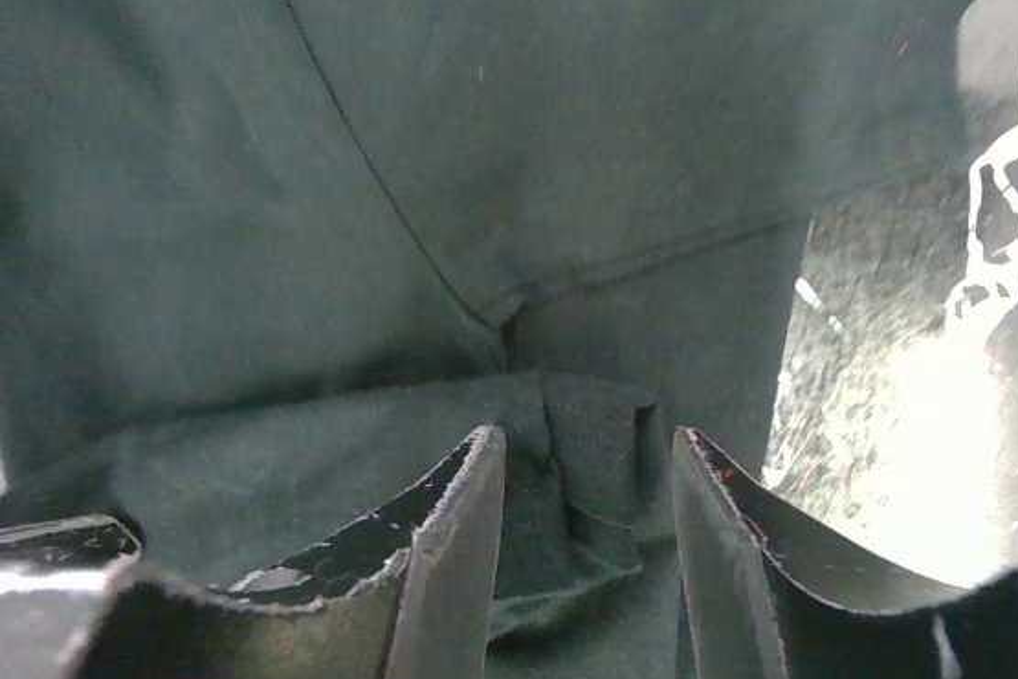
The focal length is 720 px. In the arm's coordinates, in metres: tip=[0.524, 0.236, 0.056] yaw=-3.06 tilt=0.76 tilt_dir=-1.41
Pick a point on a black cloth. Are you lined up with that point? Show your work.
Black cloth: pixel (369, 180)
Where the gripper would land, going straight down: (587, 441)
Error right in the image ≈ -0.053 m
Error up in the image ≈ 0.058 m
Image right, in the arm's axes = (cos(yaw), sin(yaw)) = (cos(-3.06), sin(-3.06)) = (-0.997, -0.082)
Image up, in the arm's axes = (-sin(yaw), cos(yaw)) = (0.082, -0.997)
Move = error right * image right + error up * image up = -0.053 * (-0.997, -0.082) + 0.058 * (0.082, -0.997) = (0.058, -0.053) m
New position = tip + move = (0.524, 0.236) + (0.058, -0.053) = (0.582, 0.183) m
Length of the move = sqrt(0.058^2 + (-0.053)^2) = 0.079 m
Lined up (within 0.02 m)? 0.079 >= 0.02, so no
